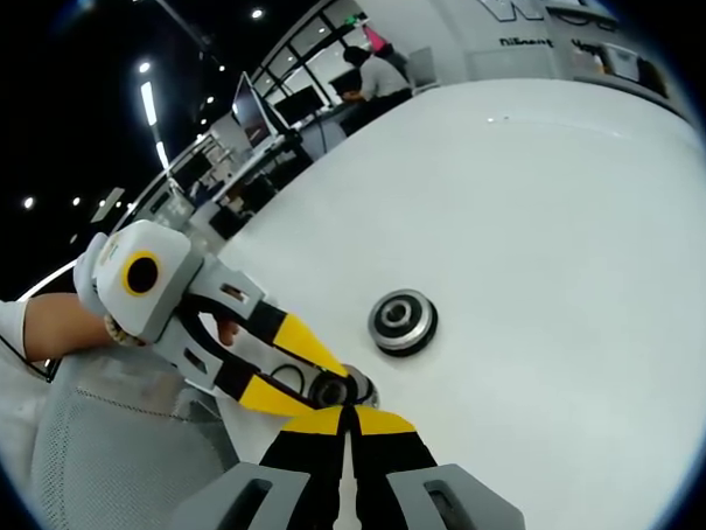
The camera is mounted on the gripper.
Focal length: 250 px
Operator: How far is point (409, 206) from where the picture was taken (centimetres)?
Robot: About 26.1 cm
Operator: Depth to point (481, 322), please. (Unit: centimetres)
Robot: About 13.4 cm
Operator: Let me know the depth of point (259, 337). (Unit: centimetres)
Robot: About 13.5 cm
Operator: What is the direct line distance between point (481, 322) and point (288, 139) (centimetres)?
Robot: About 69.2 cm
